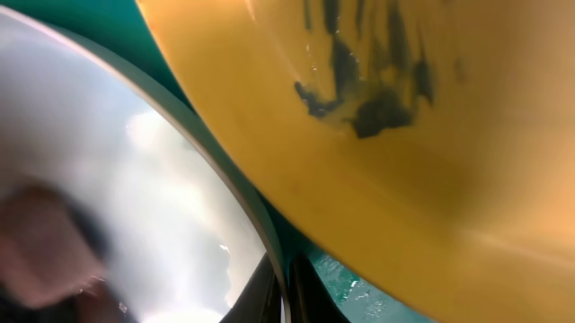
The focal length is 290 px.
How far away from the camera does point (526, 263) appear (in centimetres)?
8.3

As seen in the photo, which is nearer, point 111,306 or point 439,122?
point 439,122

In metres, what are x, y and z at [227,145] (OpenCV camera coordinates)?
(-0.017, -0.004, 0.087)

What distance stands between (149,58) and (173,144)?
27mm

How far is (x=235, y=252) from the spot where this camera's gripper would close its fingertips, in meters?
0.018

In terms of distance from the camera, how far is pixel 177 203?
0.330 ft

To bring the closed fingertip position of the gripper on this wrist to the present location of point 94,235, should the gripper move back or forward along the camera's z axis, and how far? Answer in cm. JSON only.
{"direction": "forward", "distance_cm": 2.1}

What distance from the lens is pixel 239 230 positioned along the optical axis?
9.7cm

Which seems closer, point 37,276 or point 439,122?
point 439,122

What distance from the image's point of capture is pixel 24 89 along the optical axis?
0.313ft

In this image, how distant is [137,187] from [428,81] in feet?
0.319

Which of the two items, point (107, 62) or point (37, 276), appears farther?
point (37, 276)

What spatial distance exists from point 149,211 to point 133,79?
0.046 metres

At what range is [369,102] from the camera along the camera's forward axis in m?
0.077

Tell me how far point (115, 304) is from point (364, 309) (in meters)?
0.106

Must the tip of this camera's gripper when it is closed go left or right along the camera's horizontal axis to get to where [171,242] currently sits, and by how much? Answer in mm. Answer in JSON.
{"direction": "left", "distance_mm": 42}

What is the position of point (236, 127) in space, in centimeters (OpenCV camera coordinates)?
(-1.4, -1.0, 8.6)

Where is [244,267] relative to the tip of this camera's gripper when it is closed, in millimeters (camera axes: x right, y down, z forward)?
(-14, 3, 8)

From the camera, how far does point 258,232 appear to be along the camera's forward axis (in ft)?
0.307

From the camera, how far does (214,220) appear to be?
9.9 centimetres

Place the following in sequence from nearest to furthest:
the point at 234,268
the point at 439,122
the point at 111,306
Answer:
the point at 439,122 < the point at 234,268 < the point at 111,306

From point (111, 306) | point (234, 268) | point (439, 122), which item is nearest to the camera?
point (439, 122)

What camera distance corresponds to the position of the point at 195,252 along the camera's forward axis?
10.6 centimetres

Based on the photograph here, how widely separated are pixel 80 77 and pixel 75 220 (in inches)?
2.31

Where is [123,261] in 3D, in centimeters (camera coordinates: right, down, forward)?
(-6.5, 4.1, 11.6)

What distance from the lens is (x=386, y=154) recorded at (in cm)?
8.2

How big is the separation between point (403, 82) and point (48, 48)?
0.342ft
